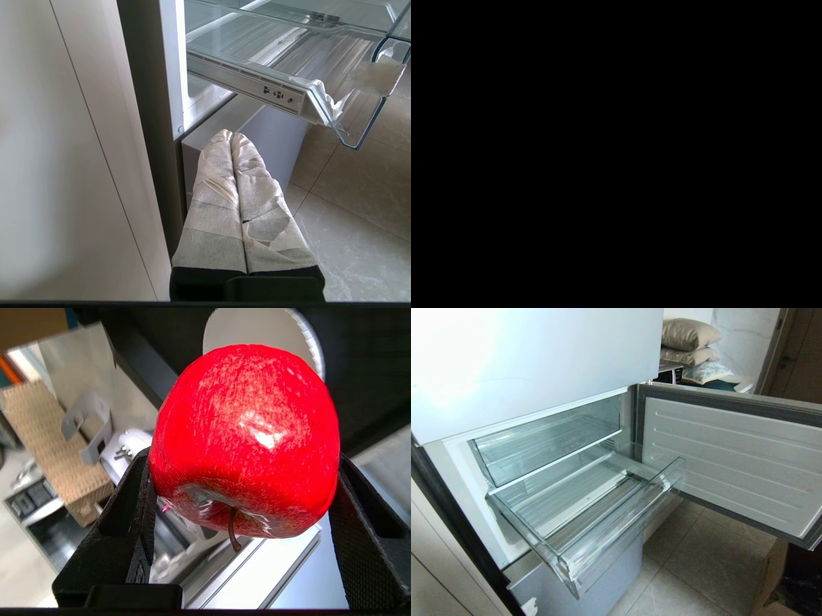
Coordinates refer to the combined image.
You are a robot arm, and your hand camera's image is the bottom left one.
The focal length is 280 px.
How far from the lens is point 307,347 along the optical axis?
0.172m

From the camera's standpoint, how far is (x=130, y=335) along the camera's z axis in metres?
0.308

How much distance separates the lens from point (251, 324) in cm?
18.9

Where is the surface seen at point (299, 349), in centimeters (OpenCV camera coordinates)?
(6.1, -7.3, 17.7)

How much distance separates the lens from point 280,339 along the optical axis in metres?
0.181

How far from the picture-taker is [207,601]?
27.4cm

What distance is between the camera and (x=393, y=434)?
0.154 metres

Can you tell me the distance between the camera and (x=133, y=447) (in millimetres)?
383

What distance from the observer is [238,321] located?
0.641ft

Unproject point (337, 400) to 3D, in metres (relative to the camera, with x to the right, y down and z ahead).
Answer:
(0.088, -0.041, 0.181)
